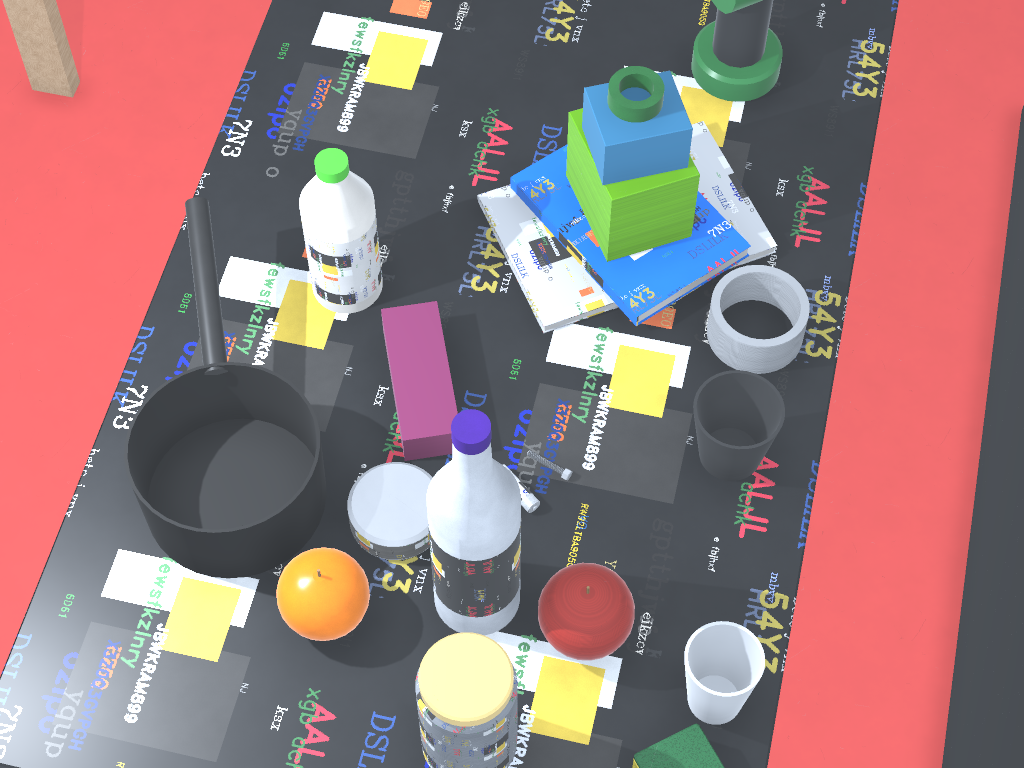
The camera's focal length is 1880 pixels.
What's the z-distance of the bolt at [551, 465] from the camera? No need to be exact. about 6 feet
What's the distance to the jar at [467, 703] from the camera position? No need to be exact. about 5 feet
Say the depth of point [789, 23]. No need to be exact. about 7 feet
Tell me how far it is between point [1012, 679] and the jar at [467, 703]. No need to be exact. about 3 feet
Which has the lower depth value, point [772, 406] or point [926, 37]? point [772, 406]
